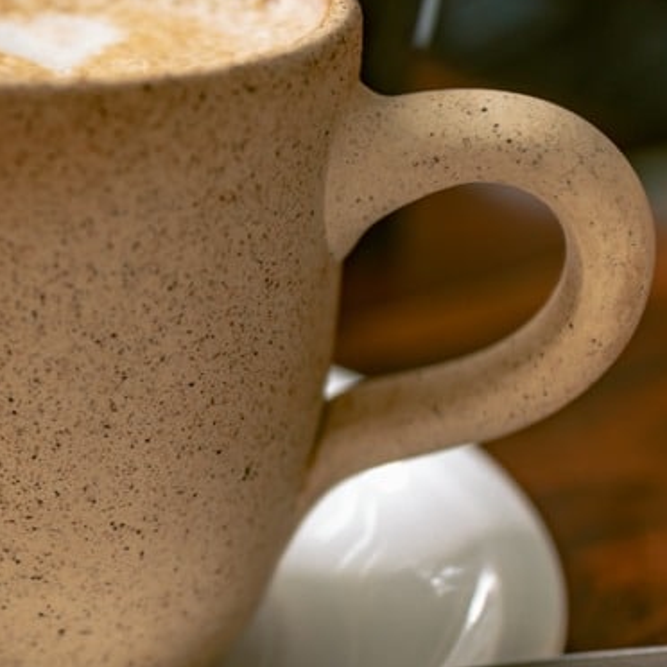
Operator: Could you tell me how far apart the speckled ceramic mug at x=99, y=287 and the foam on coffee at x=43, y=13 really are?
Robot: 2.2 in.
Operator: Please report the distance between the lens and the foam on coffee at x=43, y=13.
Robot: 12.7 in.
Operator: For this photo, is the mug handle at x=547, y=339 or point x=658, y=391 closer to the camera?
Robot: The mug handle at x=547, y=339.
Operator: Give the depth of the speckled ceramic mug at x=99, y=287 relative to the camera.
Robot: 11.2 in.
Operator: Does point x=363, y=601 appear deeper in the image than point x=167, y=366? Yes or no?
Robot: Yes.
